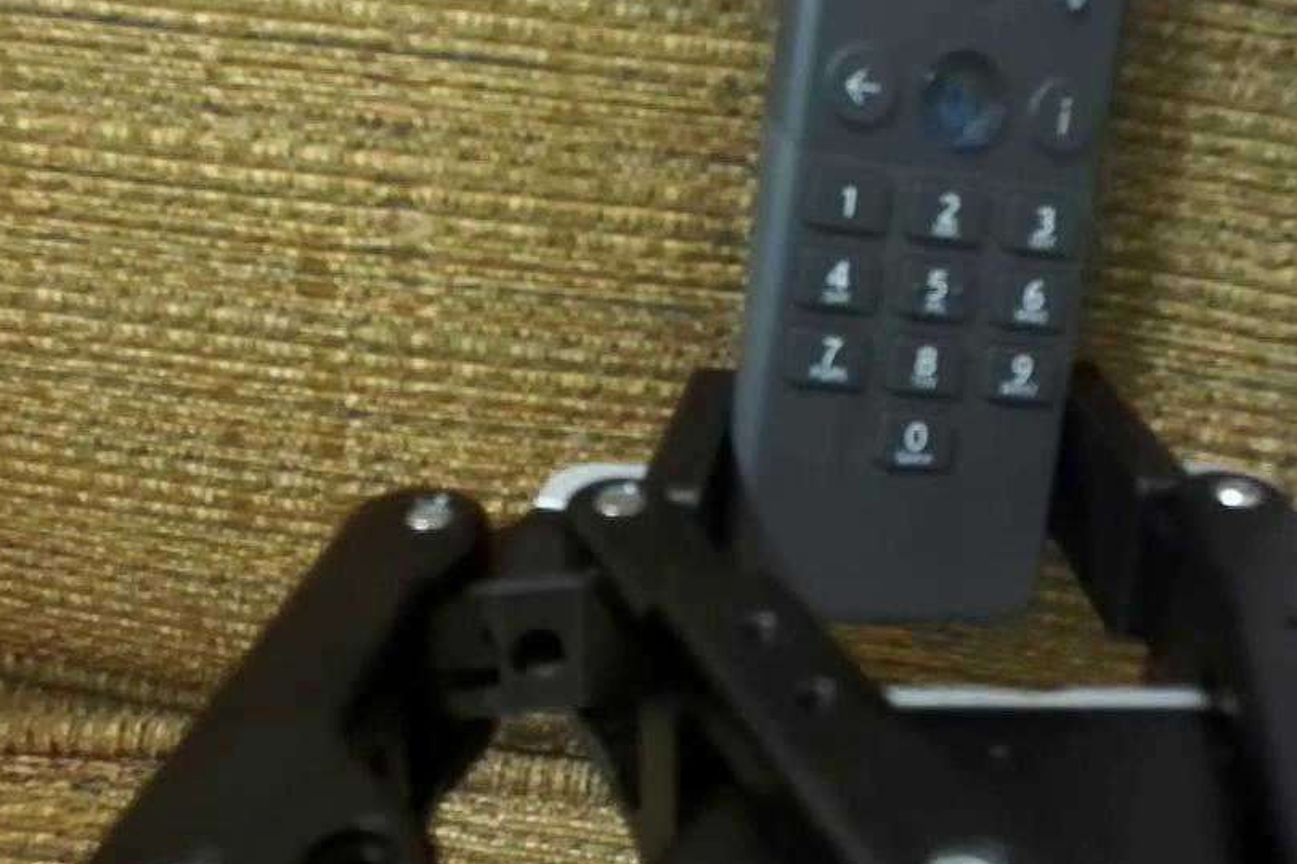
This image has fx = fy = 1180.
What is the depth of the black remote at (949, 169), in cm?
14.6
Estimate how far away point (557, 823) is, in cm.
18.0
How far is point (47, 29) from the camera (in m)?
0.166
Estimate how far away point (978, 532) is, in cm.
14.6
